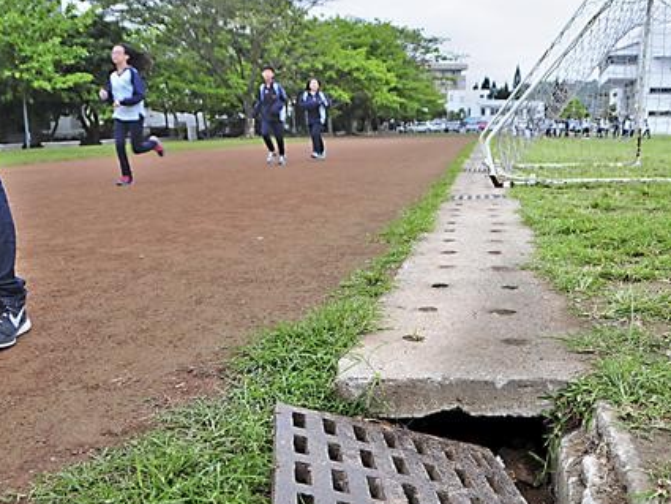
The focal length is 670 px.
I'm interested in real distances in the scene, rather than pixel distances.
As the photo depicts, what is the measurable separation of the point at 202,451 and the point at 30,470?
389 mm

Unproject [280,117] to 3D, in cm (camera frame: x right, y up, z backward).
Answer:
(-109, 265, -1326)

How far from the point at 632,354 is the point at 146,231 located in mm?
3955

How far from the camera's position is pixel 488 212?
5.38m

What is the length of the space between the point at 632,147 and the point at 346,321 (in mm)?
11387

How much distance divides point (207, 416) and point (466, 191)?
18.8ft

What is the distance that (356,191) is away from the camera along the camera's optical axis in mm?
7970

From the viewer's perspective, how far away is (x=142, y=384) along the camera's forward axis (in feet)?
6.76

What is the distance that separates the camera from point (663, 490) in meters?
1.29

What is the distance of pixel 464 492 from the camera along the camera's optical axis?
5.22 feet

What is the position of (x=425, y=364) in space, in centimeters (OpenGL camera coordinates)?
(27, -34, -199)

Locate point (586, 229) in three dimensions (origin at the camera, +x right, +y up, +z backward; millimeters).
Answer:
(1596, 141, -4191)

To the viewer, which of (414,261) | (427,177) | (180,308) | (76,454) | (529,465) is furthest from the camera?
(427,177)

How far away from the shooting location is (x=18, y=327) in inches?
96.7

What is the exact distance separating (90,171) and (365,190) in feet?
20.7

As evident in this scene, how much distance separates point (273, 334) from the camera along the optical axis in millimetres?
2437

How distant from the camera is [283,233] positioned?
16.2 ft

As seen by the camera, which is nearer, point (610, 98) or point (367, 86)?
point (610, 98)

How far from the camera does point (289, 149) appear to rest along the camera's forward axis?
21.9 metres

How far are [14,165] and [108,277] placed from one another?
510 inches

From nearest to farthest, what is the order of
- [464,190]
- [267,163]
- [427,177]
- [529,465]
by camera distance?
1. [529,465]
2. [464,190]
3. [427,177]
4. [267,163]

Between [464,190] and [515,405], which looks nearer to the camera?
[515,405]

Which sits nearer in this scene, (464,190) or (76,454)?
(76,454)
